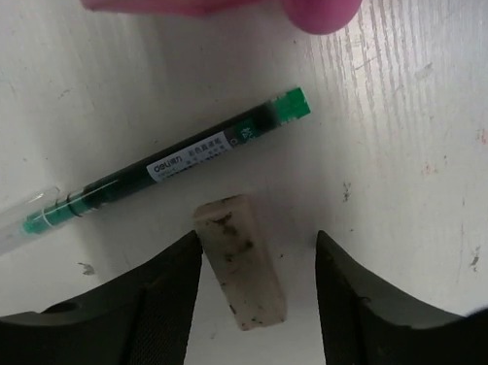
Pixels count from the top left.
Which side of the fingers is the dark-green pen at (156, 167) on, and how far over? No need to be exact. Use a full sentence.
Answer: The TCP must translate sideways to align with the dark-green pen at (156, 167), by 34 millimeters left.
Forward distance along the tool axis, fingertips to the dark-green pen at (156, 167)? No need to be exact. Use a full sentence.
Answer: Looking down the gripper's axis, the fingertips are behind the dark-green pen at (156, 167) by 8 millimeters.
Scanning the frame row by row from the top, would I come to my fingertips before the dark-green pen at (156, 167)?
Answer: No.
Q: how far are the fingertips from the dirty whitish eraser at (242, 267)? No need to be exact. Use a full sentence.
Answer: From the end effector fingertips to the dirty whitish eraser at (242, 267) it is 14 millimeters.
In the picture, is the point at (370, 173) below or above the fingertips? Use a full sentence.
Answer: The point at (370, 173) appears above the fingertips in the picture.
